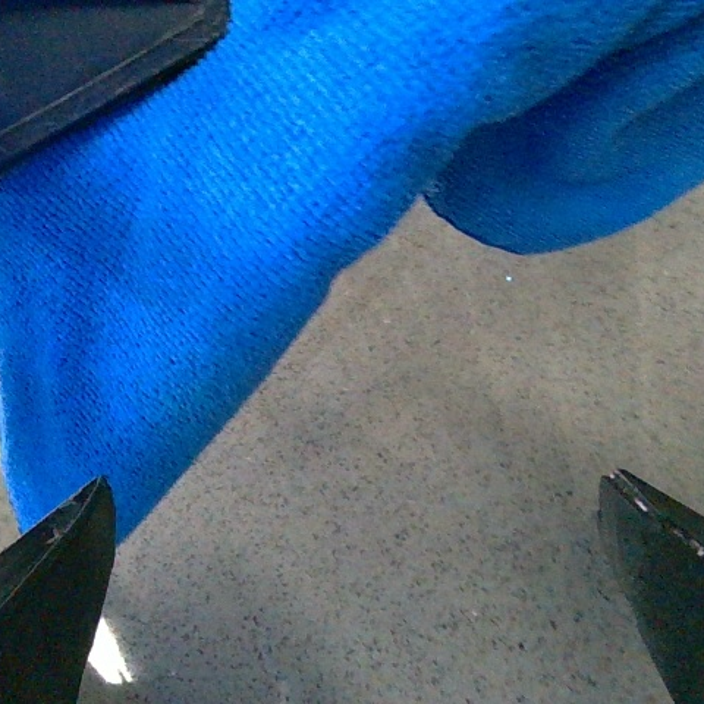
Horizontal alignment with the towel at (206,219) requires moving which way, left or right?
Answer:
left
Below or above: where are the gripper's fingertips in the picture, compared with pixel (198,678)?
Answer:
above
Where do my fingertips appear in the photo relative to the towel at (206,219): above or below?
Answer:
below
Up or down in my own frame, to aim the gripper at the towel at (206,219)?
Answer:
up
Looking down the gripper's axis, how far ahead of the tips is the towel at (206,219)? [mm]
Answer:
41
